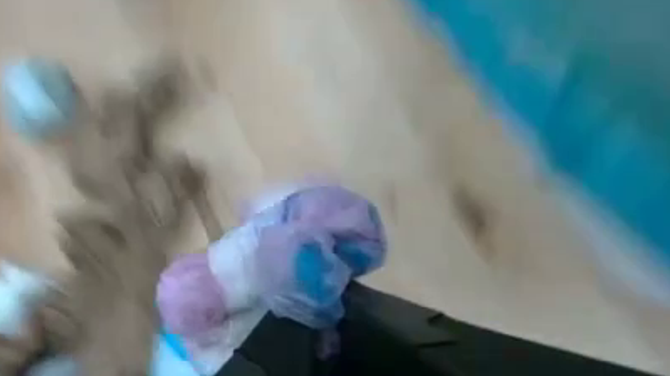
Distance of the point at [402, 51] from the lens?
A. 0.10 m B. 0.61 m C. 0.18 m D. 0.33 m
D

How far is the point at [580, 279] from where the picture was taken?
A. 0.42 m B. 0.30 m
B

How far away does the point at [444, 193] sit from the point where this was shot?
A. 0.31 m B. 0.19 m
A

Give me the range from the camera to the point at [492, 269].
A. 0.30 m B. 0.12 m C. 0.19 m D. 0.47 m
A

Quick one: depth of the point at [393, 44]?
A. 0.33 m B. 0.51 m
A

